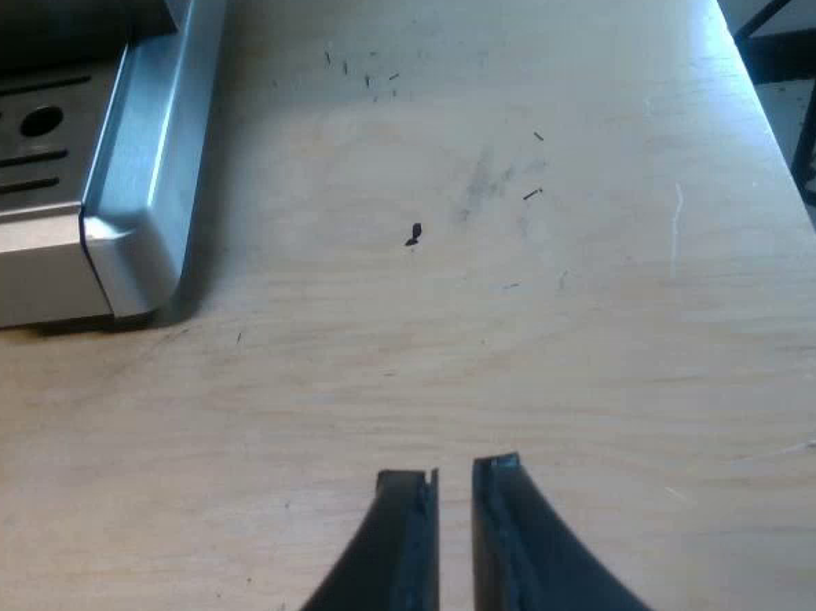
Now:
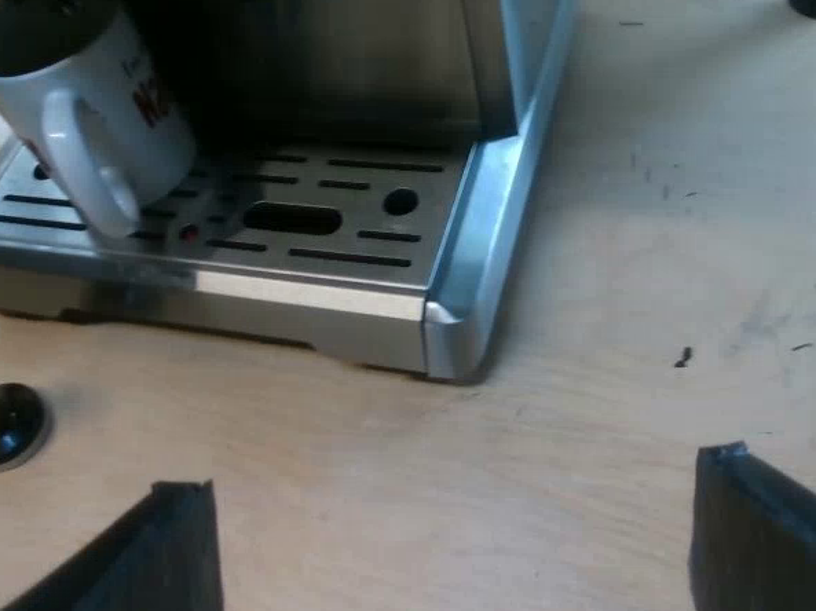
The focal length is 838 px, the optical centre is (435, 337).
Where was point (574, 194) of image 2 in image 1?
[268, 103]
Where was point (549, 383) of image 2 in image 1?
[271, 297]
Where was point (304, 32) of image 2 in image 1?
out of view
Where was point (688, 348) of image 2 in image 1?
[417, 225]
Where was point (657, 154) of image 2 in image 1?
[350, 48]
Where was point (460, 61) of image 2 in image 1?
out of view
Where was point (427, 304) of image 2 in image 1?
[84, 221]
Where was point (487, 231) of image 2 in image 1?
[153, 131]
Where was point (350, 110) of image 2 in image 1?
out of view
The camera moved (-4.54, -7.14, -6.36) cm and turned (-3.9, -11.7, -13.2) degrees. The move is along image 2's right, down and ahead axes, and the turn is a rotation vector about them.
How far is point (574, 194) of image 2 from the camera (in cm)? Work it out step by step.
Match in image 1: (268, 103)
Lens distortion: small
Corrected for the turn = (268, 103) rotated by (3.9, 11.7, 13.2) degrees = (503, 31)
Disparity in y = 31 − 194 = -163 px
Pixels from centre = 31 − 337 = -306 px
Depth = (focal length × move down − pixels from centre × move ahead) / disparity = (838 × (-7.14) − (-306) × (-6.36)) / (-163) = (-5983.32 − 1946.16) / (-163) = -7929.48 / (-163) = 48.6 cm
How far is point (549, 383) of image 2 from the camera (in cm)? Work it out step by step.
Match in image 1: (271, 297)
Lens distortion: small
Corrected for the turn = (271, 297) rotated by (3.9, 11.7, 13.2) degrees = (462, 224)
Disparity in y = 224 − 383 = -159 px
Pixels from centre = 224 − 337 = -113 px
Depth = (focal length × move down − pixels from centre × move ahead) / disparity = (838 × (-7.14) − (-113) × (-6.36)) / (-159) = (-5983.32 − 718.68) / (-159) = -6702 / (-159) = 42.2 cm
